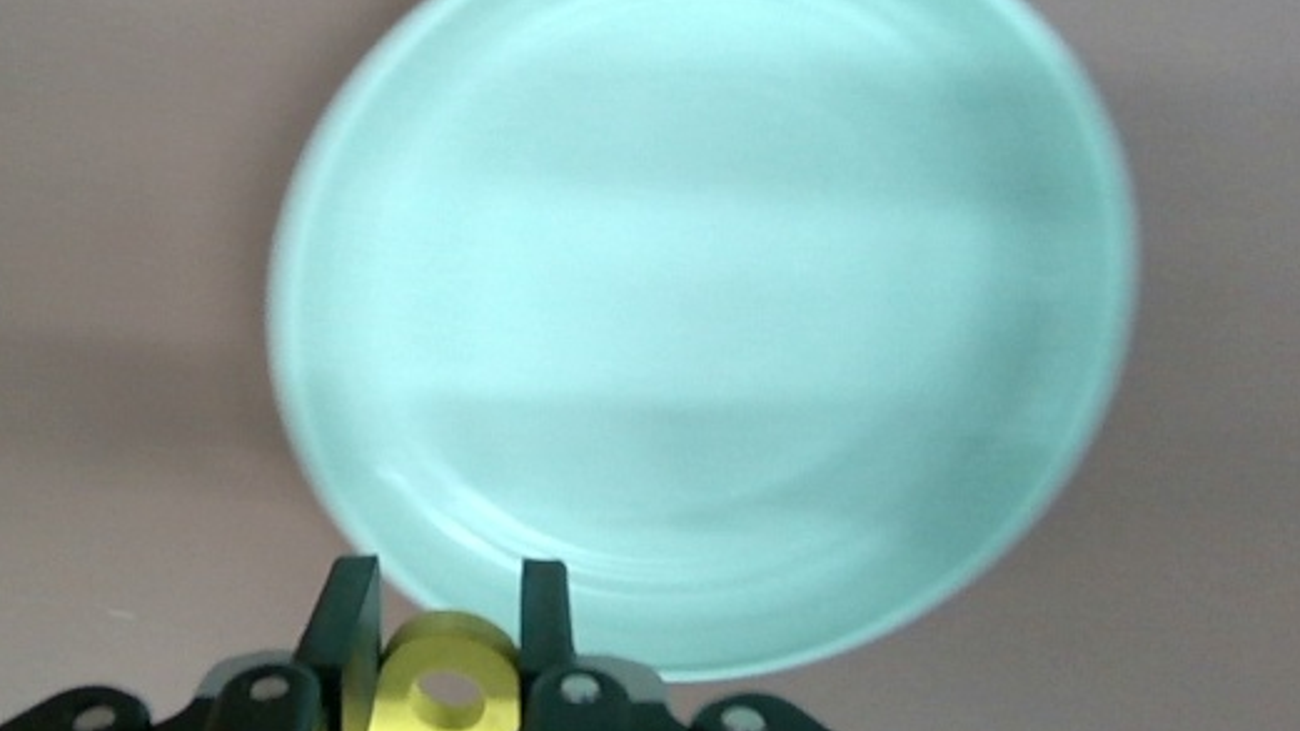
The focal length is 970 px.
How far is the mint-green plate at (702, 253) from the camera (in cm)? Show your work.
True size ≈ 19.6 cm
Edges: (305, 158), (1106, 396)
Size in the image = √((1106 − 305)² + (396 − 158)²) = 836 px
Depth = focal length × true size / size in the image = 970 × 19.6 / 836 = 22.7 cm
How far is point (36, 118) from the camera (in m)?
0.230
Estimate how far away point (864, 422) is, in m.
0.257
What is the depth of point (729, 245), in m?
0.240
